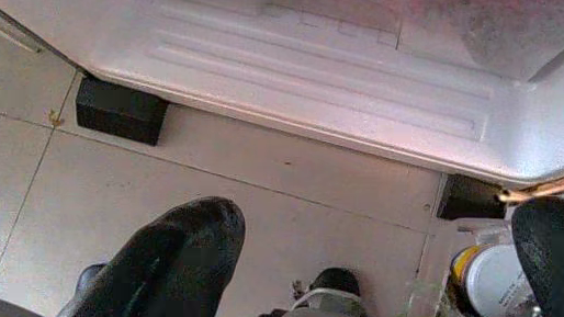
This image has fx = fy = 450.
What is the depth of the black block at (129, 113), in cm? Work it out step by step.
Physical span ≈ 11.5 cm
Edge pixels: (76, 99), (162, 122)
Apparent span = √((162 - 76)² + (122 - 99)²) = 89 px
Distance from the camera = focal length × physical span / apparent span = 450 × 11.5 / 89 = 58.1 cm
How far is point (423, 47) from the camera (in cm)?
51.7
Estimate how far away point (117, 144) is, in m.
0.637
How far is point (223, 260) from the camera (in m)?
0.095
